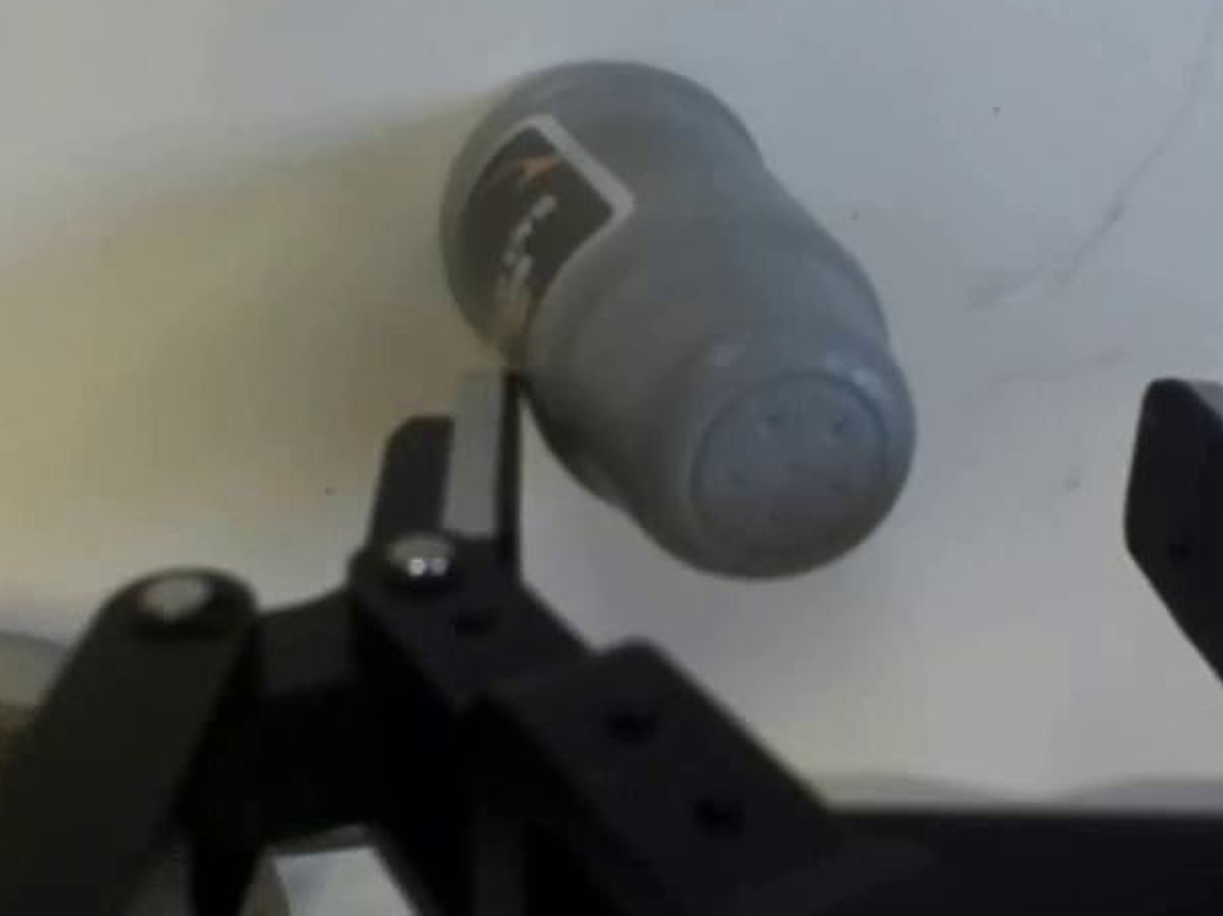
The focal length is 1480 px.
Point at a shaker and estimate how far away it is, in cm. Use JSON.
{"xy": [655, 263], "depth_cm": 14.0}
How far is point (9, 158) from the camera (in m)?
0.186
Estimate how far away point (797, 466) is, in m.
0.131
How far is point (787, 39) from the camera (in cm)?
19.8
